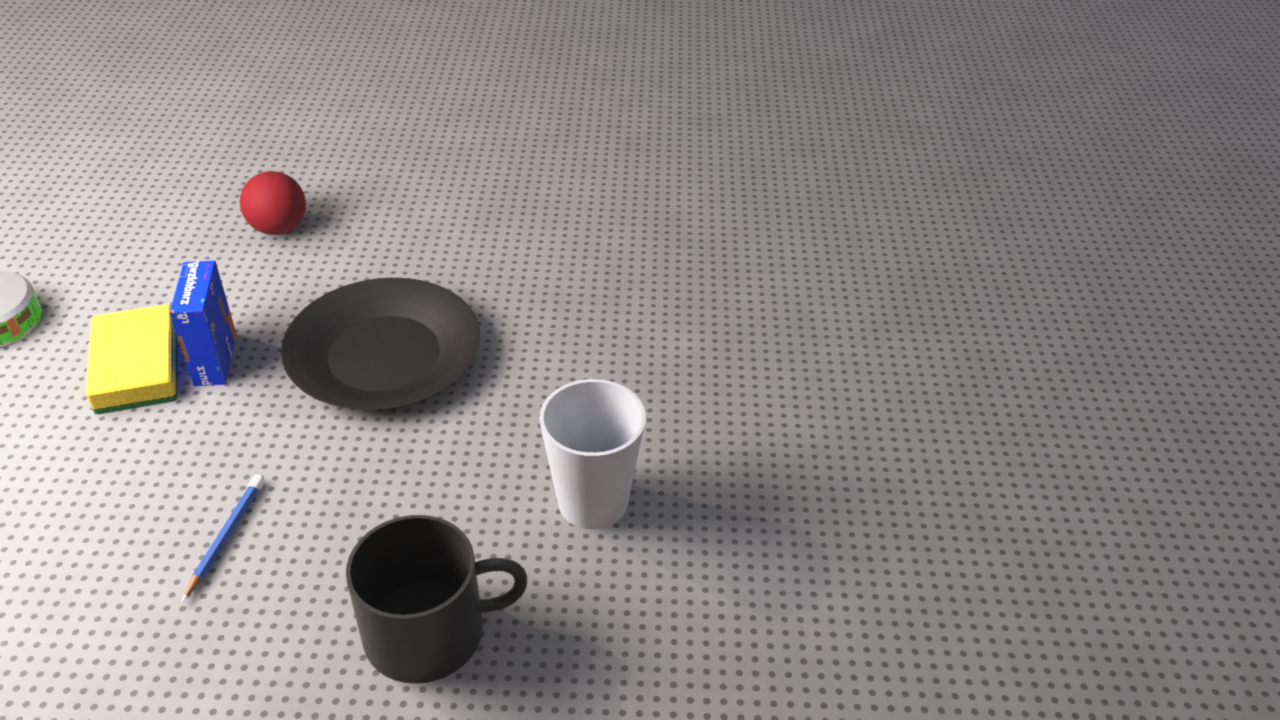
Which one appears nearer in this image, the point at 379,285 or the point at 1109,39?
the point at 379,285

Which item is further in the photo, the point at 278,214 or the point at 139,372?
the point at 278,214

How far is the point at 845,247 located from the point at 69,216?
83.4cm

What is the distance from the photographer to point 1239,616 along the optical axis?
0.92 meters

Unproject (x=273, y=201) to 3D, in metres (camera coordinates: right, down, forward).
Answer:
(-0.375, -0.162, 1.192)

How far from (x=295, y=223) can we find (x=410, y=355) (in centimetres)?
23.1

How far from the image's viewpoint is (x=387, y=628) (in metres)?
0.81

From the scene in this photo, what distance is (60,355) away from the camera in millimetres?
1097

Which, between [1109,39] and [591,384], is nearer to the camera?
[591,384]

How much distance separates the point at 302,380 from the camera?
3.462 ft

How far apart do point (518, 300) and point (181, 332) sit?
318 mm

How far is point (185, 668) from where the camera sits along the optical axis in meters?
0.86

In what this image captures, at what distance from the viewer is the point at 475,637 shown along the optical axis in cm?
86.7

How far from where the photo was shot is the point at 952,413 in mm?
1070

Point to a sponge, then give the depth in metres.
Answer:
[132, 360], 1.055 metres

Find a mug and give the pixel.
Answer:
(419, 582)

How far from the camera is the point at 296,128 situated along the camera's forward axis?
4.558 ft

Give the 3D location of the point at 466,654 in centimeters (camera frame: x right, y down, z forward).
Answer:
(-12.8, 21.8, 86.2)

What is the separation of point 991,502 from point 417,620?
1.624ft
